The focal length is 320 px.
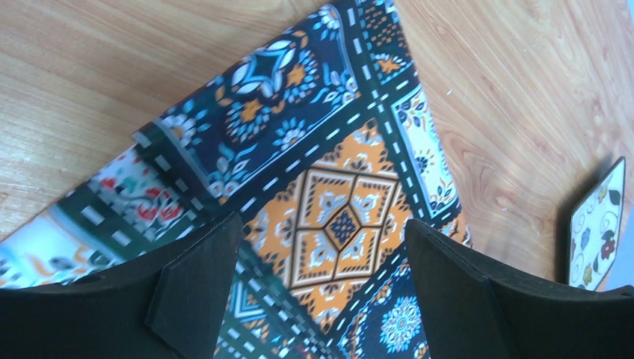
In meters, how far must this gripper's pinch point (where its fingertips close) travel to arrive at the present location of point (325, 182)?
0.05

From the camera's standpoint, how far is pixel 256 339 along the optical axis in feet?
0.63

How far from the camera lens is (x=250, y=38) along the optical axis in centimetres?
16.3

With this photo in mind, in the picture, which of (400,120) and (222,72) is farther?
(400,120)

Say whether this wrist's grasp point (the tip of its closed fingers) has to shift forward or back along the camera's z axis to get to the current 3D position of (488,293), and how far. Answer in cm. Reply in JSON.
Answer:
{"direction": "back", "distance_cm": 7.6}

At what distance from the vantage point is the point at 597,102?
1.474 feet

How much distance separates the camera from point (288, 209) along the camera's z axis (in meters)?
0.18

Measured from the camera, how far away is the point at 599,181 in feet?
1.53

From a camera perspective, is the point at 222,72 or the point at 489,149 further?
the point at 489,149

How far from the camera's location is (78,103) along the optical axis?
0.423 feet

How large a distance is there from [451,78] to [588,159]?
359 millimetres

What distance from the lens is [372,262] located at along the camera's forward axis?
23.4 centimetres

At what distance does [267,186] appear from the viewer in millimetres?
171

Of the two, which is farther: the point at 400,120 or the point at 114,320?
the point at 400,120

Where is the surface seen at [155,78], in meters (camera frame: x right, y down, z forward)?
(-0.075, -0.046, 0.143)

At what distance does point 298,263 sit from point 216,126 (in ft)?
0.30

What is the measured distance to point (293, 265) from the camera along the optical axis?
0.19 metres

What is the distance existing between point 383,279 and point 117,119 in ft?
0.65

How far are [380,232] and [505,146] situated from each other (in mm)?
185

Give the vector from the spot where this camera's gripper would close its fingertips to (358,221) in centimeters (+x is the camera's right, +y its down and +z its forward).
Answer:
(2.5, 0.8, 6.8)

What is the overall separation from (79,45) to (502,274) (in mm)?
168

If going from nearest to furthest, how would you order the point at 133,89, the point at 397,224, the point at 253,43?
the point at 133,89 → the point at 253,43 → the point at 397,224

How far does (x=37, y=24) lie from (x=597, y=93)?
59.1 cm

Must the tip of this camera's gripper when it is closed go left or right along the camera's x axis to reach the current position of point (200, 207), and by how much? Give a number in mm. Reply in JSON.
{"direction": "left", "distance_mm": 59}

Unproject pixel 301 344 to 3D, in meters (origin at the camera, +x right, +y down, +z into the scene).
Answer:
(-0.014, 0.105, 0.208)

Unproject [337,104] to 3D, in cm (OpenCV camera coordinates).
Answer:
(0.8, -4.4, 18.1)

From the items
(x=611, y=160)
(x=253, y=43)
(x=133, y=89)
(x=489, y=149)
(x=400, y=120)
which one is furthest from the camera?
(x=611, y=160)
